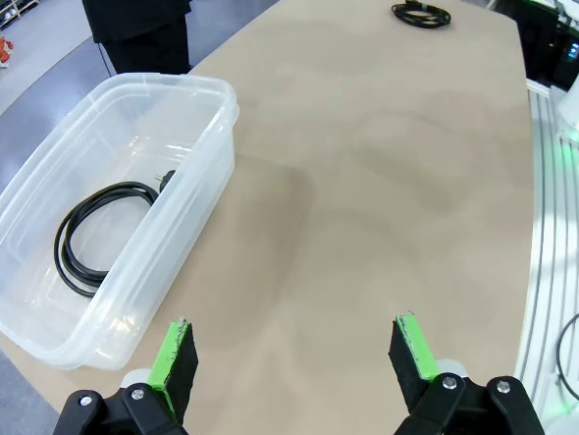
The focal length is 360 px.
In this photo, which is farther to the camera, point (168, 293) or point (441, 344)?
point (168, 293)

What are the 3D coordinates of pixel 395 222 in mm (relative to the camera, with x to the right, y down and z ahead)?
(122, 5, 395)

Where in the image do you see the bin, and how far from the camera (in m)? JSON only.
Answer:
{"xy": [202, 174], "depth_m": 0.330}

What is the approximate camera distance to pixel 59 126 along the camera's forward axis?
0.357 metres

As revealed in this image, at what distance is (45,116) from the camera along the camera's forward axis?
2156 millimetres

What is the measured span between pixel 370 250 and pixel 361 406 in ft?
0.535

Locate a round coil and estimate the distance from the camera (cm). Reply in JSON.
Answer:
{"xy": [94, 233], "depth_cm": 39.6}

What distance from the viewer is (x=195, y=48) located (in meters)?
2.401

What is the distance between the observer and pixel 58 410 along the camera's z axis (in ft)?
0.923

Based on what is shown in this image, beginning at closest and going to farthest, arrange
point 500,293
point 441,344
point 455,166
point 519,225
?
point 441,344 < point 500,293 < point 519,225 < point 455,166

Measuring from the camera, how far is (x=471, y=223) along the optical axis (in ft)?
1.273

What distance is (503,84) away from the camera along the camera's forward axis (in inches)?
21.81

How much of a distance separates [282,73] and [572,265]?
2.061 ft

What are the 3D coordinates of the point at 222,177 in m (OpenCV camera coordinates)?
(-0.078, -0.047, 0.405)

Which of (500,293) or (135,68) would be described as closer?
(500,293)

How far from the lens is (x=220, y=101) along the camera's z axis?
1.242 ft

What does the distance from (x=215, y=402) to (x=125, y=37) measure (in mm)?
815

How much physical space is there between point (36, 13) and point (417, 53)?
13.195ft

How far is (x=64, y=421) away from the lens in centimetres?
7.4
